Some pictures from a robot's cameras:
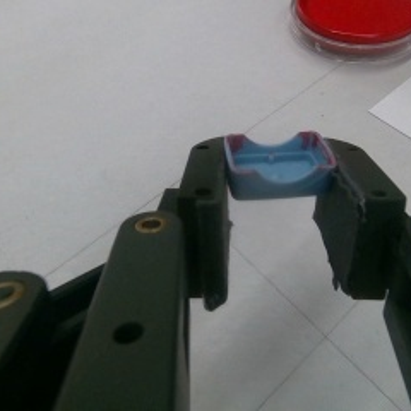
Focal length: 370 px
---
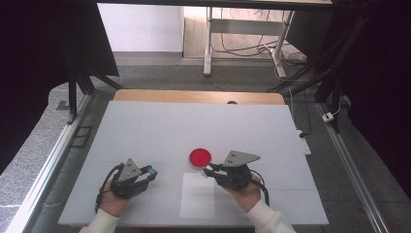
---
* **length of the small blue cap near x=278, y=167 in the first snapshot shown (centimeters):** 2.4
